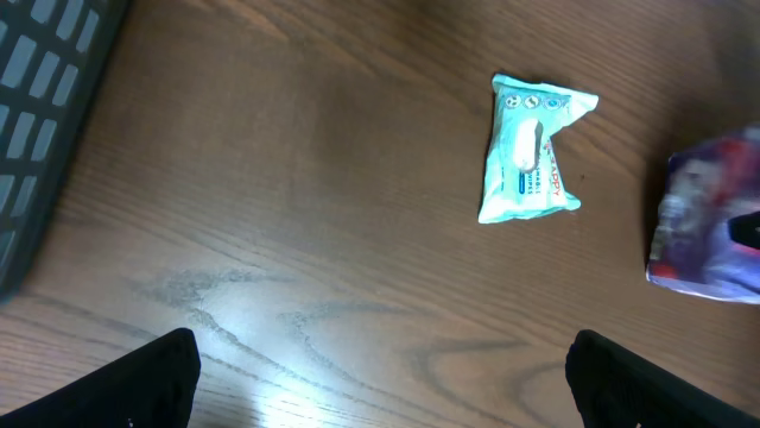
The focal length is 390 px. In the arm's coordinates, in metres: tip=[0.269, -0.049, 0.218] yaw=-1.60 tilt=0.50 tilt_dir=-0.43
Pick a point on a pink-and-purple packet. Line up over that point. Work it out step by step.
Pink-and-purple packet: pixel (705, 243)
Where the gripper would land: (323, 255)
Offset right in the picture ≈ 0.310 m
Offset up in the picture ≈ 0.012 m
Picture right, in the arm's axes = (cos(yaw), sin(yaw)) = (cos(-1.60), sin(-1.60)) = (-0.029, -1.000)
Picture up, in the arm's axes = (-sin(yaw), cos(yaw)) = (1.000, -0.029)
Move = offset right × picture right + offset up × picture up = 0.310 × (-0.029, -1.000) + 0.012 × (1.000, -0.029) = (0.003, -0.310) m
Target = tip + move = (0.269, -0.049) + (0.003, -0.310) = (0.272, -0.359) m
Length of the move = √(0.003² + (-0.310)²) = 0.310 m
Lined up to begin with (within 0.02 m)? 0.310 ≥ 0.02, so no
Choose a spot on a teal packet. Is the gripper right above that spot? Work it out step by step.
Teal packet: pixel (539, 107)
Where the gripper would land: (323, 255)
Offset right in the picture ≈ 0.185 m
Offset up in the picture ≈ 0.128 m
Picture right, in the arm's axes = (cos(yaw), sin(yaw)) = (cos(-1.60), sin(-1.60)) = (-0.029, -1.000)
Picture up, in the arm's axes = (-sin(yaw), cos(yaw)) = (1.000, -0.029)
Move = offset right × picture right + offset up × picture up = 0.185 × (-0.029, -1.000) + 0.128 × (1.000, -0.029) = (0.123, -0.189) m
Target = tip + move = (0.269, -0.049) + (0.123, -0.189) = (0.392, -0.238) m
Length of the move = √(0.123² + (-0.189)²) = 0.225 m
Lined up (within 0.02 m)? 0.225 ≥ 0.02, so no
